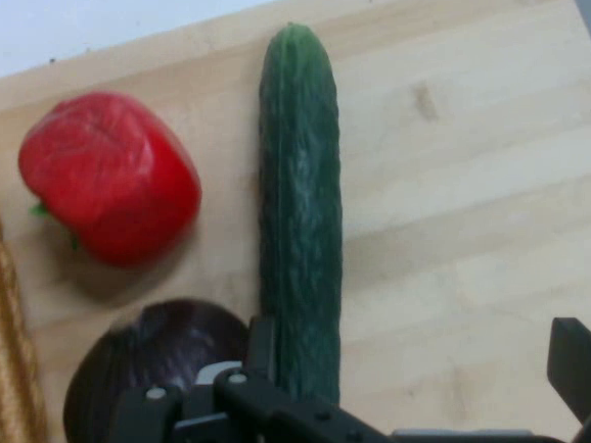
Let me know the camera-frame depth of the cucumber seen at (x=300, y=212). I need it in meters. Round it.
0.28 meters
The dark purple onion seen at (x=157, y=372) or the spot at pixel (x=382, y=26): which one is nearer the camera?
The dark purple onion seen at (x=157, y=372)
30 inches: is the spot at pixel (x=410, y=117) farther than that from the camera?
Nope
